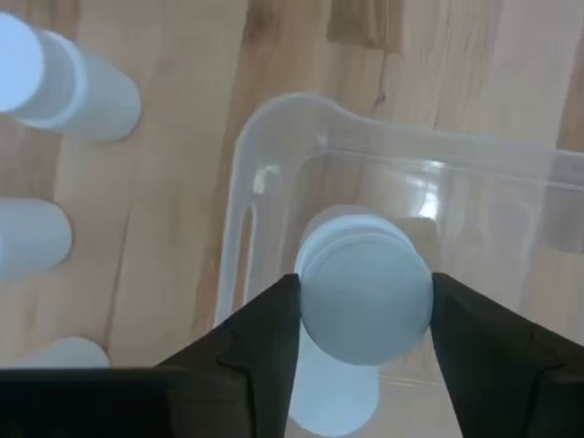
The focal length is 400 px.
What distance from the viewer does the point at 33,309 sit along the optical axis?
0.232 metres

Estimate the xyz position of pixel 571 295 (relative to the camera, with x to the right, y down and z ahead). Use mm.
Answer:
(153, 42, 203)

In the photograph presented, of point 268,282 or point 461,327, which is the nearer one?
point 461,327

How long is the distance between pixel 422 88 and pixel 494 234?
0.286 ft

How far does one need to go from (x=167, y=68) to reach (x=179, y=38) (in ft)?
0.056

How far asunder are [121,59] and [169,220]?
3.53 inches

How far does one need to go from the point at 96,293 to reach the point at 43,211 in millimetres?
52

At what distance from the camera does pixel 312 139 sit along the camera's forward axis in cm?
21.2

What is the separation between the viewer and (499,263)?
206 mm

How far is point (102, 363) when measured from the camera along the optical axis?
0.224m

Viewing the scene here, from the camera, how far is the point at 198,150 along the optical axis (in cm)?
21.8

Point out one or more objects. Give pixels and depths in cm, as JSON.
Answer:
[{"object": "pill bottle", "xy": [365, 298], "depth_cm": 10.1}, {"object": "basket", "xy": [545, 170], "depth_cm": 20.1}]

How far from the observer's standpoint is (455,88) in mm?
203

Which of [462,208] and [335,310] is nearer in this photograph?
[335,310]

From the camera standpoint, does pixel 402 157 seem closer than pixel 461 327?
No

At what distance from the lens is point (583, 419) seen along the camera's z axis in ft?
0.152

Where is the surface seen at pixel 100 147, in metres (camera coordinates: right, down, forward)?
(-0.103, -0.038, 0.223)

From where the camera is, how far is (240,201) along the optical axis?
8.56 inches
